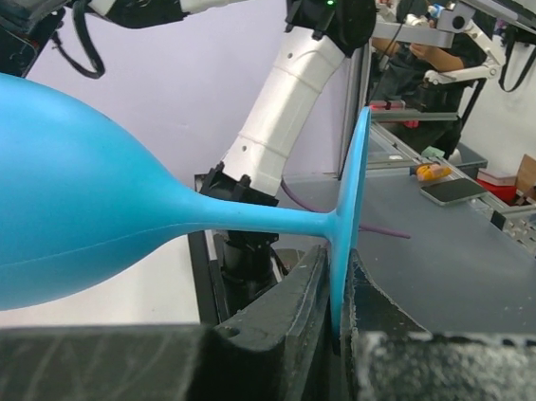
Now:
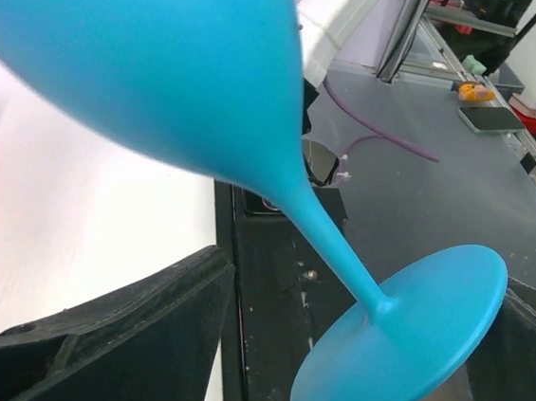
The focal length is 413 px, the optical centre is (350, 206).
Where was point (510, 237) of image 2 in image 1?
[500, 292]
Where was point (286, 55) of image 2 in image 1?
moved
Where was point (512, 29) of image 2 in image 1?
[455, 114]
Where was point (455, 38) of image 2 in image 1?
[411, 134]
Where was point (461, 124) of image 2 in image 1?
[426, 201]
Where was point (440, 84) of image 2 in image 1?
[399, 172]
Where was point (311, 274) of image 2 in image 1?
hidden
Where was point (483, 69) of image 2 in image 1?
[442, 154]
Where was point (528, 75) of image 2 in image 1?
[486, 149]
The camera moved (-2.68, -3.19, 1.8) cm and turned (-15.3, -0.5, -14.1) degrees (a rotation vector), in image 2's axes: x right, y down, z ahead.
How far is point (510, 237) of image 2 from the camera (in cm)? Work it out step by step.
Same point in image 1: (500, 292)
Lens distortion: small
Corrected for the turn = (500, 292) rotated by (15.3, 0.5, 14.1) degrees = (488, 215)
Disparity in x = 488 - 510 = -22 px
Pixels from centre = 488 - 350 = 138 px
Depth = (focal length * move right - pixels from centre * move ahead) / disparity = (413 * (-2.68) - 138 * 1.8) / (-22) = (-1106.84 - 248.4) / (-22) = -1355.24 / (-22) = 61.6 cm
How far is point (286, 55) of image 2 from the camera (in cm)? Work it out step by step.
Same point in image 1: it moved, so can't triangulate
Depth by eye: about 9.7 cm
